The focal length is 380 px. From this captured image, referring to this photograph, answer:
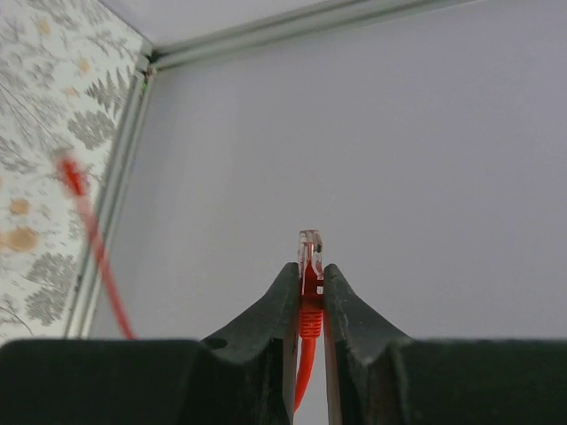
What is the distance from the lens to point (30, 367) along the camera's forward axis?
3.4 cm

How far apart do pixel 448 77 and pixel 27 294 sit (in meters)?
0.561

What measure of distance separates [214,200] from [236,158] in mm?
65

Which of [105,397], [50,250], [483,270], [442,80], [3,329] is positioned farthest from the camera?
[50,250]

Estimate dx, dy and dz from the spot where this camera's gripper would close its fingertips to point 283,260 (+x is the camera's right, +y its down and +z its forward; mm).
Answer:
(-11, 38, 314)

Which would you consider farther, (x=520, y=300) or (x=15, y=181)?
(x=15, y=181)

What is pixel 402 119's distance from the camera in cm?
43.5

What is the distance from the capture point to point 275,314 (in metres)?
0.087

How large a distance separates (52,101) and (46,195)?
0.396 ft

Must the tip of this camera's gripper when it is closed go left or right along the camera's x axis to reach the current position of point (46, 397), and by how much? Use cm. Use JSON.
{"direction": "left", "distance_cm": 3.0}

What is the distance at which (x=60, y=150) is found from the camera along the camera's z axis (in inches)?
20.40

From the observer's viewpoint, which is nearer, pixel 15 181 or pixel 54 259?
pixel 15 181

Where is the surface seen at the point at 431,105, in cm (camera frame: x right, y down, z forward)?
(16.7, -12.1, 42.2)

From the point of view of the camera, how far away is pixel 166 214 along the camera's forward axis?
579mm

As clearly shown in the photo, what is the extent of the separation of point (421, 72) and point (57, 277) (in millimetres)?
523

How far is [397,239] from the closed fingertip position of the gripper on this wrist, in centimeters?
27.5

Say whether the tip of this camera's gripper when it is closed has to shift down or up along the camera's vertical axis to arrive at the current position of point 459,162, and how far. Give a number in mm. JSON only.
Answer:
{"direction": "up", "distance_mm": 73}

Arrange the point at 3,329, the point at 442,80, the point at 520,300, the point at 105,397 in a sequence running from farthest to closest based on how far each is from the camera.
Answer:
the point at 3,329 → the point at 442,80 → the point at 520,300 → the point at 105,397

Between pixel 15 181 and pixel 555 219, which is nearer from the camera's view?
pixel 555 219

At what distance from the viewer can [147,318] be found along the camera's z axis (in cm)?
54.2

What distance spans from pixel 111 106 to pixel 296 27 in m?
0.292

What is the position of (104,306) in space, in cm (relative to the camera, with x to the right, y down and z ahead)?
(-25.8, 13.7, 57.3)

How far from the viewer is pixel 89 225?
1.812ft

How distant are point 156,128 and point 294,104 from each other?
0.256 meters

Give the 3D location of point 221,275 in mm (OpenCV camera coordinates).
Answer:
(-78, 82, 501)

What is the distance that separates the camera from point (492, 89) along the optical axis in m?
0.393

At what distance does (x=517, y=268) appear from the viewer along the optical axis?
0.337m
